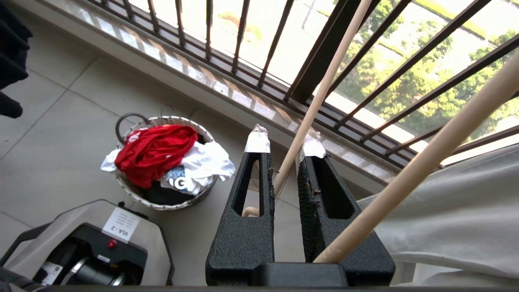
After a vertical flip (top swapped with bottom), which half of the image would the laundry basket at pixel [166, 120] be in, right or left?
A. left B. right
A.

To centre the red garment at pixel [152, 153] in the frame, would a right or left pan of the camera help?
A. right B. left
B.

